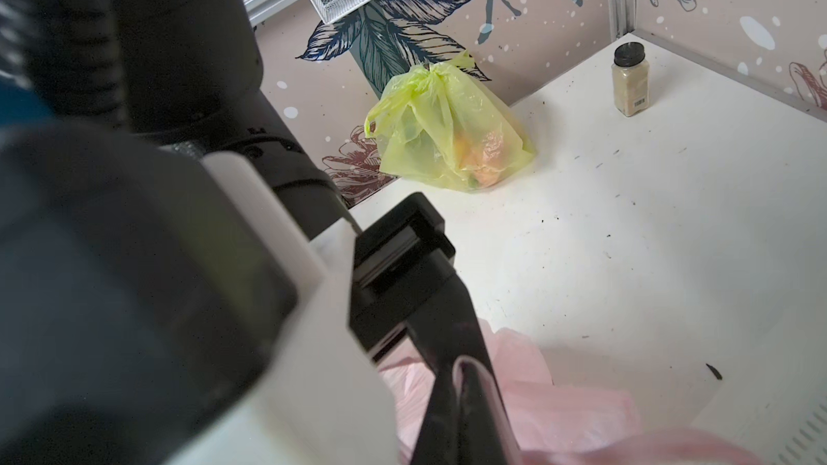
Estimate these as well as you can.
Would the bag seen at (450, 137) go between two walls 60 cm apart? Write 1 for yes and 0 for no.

1

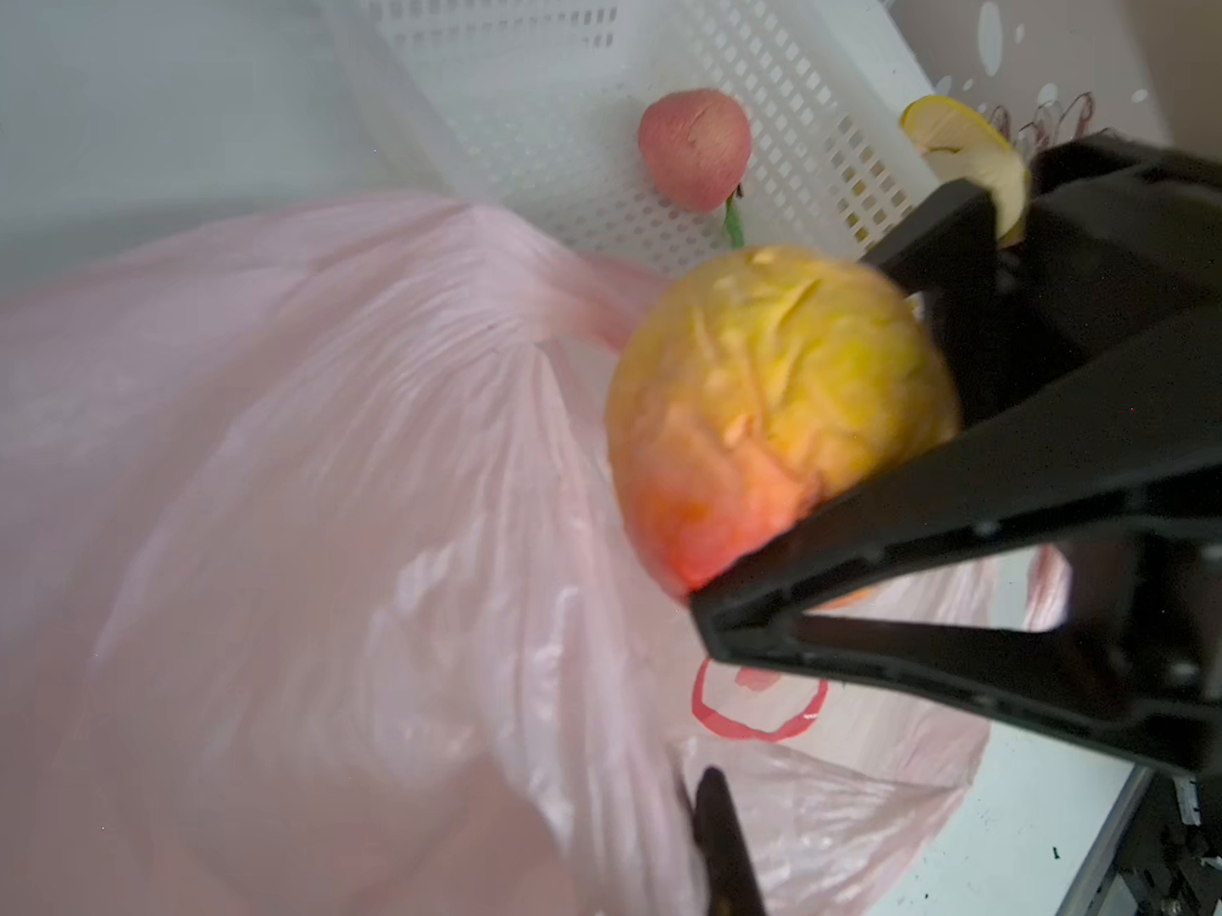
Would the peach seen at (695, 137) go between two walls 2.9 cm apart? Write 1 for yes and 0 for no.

0

